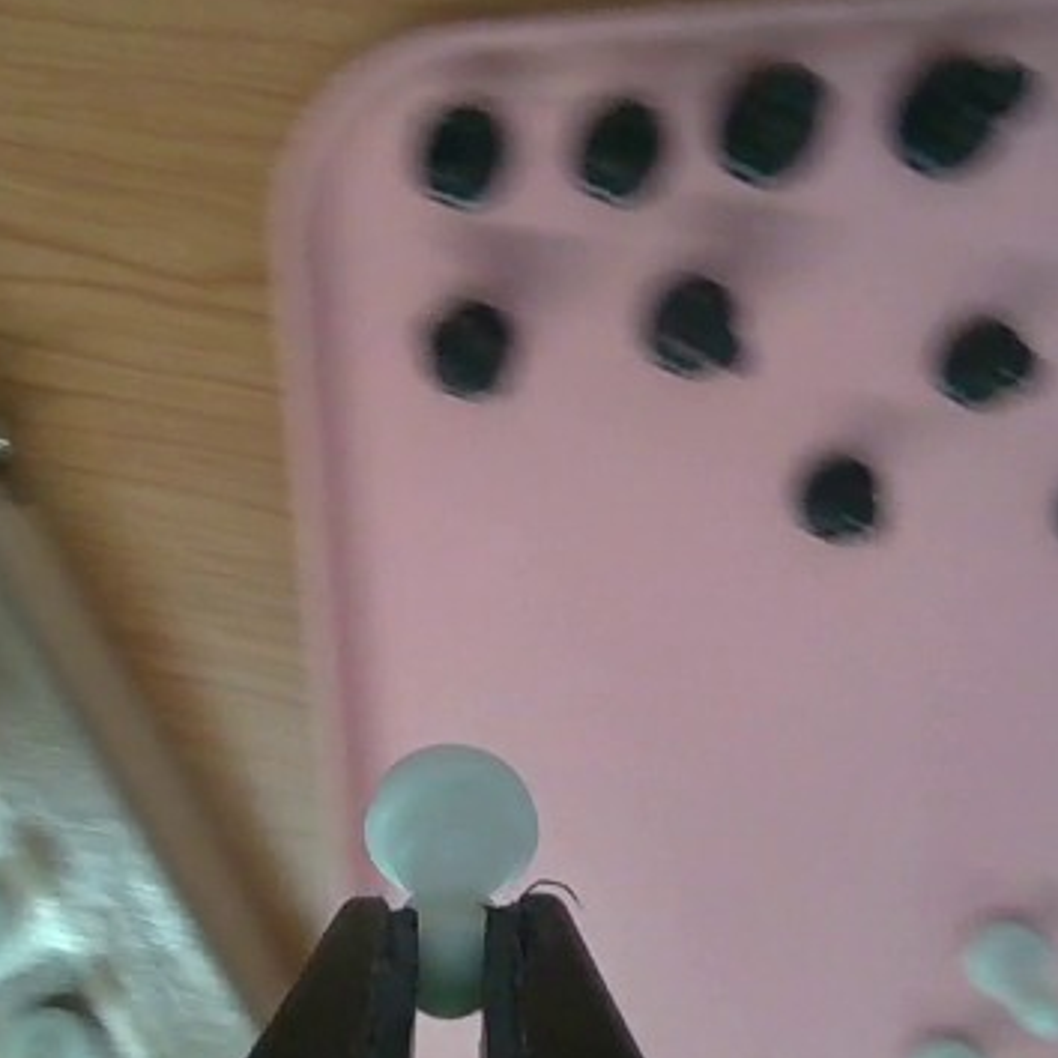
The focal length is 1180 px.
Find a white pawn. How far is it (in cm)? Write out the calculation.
Location: (1011, 960)
Endpoints: (1003, 1003), (1051, 946)
Apparent span = √((1051 - 1003)² + (1003 - 946)²) = 75 px
Actual span ≈ 1.5 cm
Distance = focal length · actual span / apparent span = 1180 · 1.5 / 75 = 23.6 cm
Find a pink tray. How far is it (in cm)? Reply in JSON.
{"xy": [805, 757], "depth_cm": 22.9}
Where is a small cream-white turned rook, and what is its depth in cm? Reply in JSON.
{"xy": [452, 832], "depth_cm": 10.7}
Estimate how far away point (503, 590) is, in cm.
22.7
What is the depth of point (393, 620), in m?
0.229
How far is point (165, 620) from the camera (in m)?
0.236
